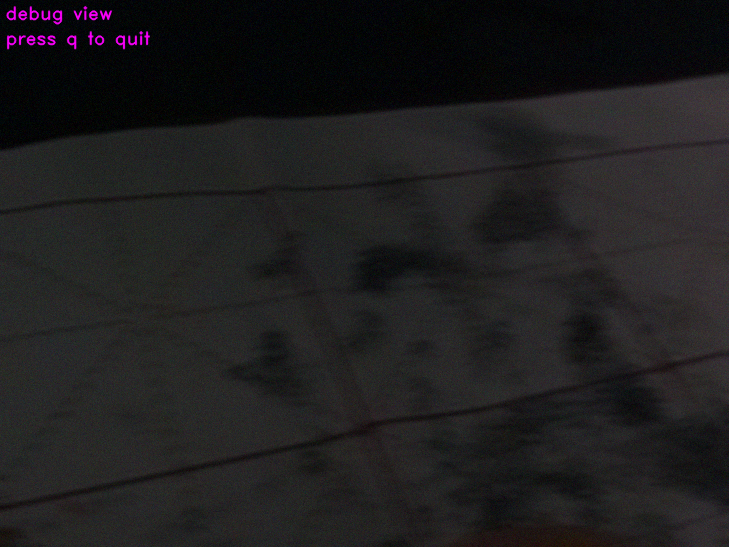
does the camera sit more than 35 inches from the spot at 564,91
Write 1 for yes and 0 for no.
0
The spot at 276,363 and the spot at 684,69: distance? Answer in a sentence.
Between the spot at 276,363 and the spot at 684,69, the distance is 9.6 inches.
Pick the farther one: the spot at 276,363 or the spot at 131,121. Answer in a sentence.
Comparing how far the spot at 276,363 and the spot at 131,121 are from the camera, the farther is the spot at 131,121.
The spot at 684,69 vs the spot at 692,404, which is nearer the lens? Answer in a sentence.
Looking at the spot at 684,69 and the spot at 692,404, the camera sits closer to the spot at 692,404.
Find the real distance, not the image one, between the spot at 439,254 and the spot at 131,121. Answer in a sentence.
The distance of the spot at 439,254 from the spot at 131,121 is about 4.5 inches.
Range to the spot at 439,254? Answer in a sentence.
The spot at 439,254 has a depth from the camera of 13.4 inches.
